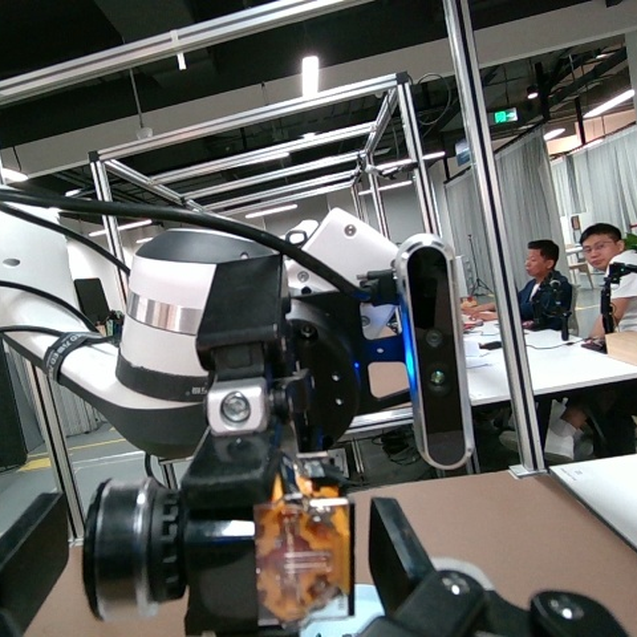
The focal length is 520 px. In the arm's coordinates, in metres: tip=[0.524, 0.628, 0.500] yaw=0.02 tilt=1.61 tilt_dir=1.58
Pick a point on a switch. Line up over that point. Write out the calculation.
Switch: pixel (303, 559)
Where the gripper would land: (223, 507)
Offset right in the image ~ 0.022 m
Offset up in the image ~ -0.013 m
Image right, in the arm's axes = (cos(yaw), sin(yaw)) = (cos(0.02), sin(0.02)) = (1.000, 0.020)
Image up, in the arm's axes = (-sin(yaw), cos(yaw)) = (-0.020, 1.000)
Move = offset right * image right + offset up * image up = 0.022 * (1.000, 0.020) + (-0.013) * (-0.020, 1.000) = (0.022, -0.013) m
Goal = tip + move = (0.524, 0.628) + (0.022, -0.013) = (0.546, 0.615) m
Length of the move = sqrt(0.022**2 + (-0.013)**2) = 0.026 m
Lined up already (within 0.02 m)? 0.026 >= 0.02, so no
